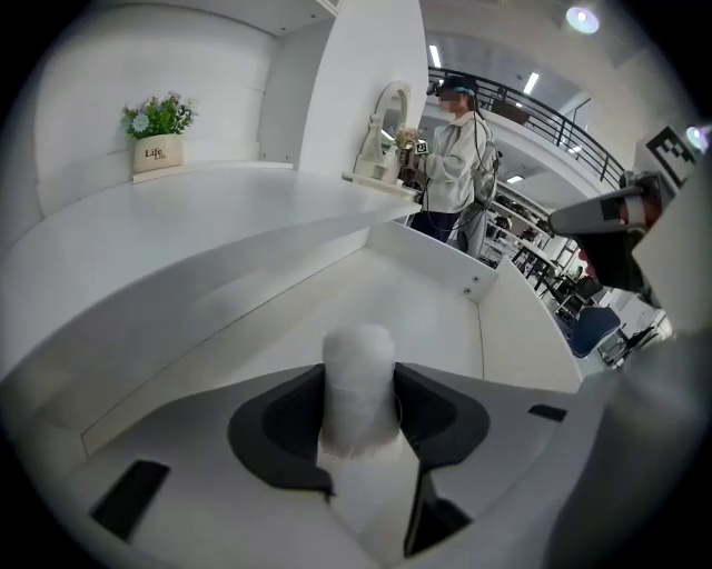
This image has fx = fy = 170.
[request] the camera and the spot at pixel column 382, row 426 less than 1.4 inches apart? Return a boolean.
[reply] false
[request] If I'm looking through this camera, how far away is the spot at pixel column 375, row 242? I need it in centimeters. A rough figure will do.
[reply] It's 38 centimeters away.
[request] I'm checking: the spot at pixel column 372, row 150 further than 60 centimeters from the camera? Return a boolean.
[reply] true
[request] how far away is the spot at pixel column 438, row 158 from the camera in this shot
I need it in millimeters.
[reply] About 708 millimeters from the camera.
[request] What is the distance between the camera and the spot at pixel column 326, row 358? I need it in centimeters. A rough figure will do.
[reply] It's about 9 centimeters away.
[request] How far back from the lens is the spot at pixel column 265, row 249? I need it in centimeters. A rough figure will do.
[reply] Close to 7 centimeters.
